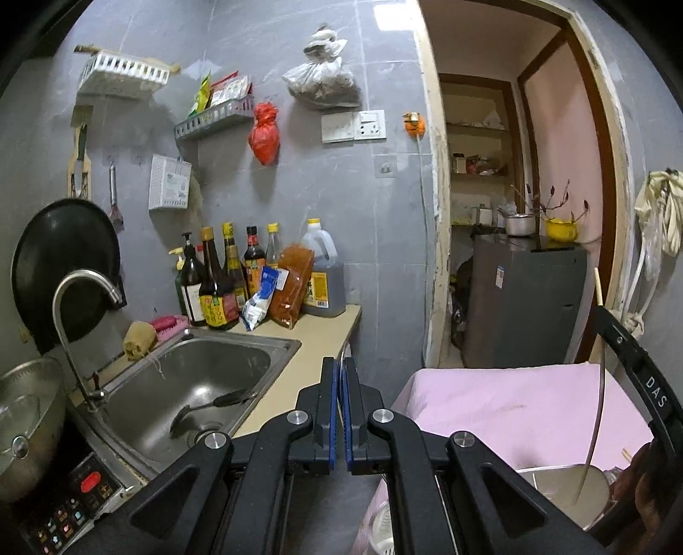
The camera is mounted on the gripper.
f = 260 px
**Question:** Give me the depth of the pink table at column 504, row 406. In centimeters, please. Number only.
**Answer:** 31.7

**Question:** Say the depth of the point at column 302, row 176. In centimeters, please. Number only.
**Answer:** 67.2

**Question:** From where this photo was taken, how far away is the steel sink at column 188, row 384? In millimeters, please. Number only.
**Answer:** 578

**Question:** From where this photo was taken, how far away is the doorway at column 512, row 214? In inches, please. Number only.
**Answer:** 45.7

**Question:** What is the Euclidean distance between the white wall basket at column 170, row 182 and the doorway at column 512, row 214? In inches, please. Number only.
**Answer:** 61.1

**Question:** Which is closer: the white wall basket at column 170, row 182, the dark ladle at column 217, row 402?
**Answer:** dark ladle

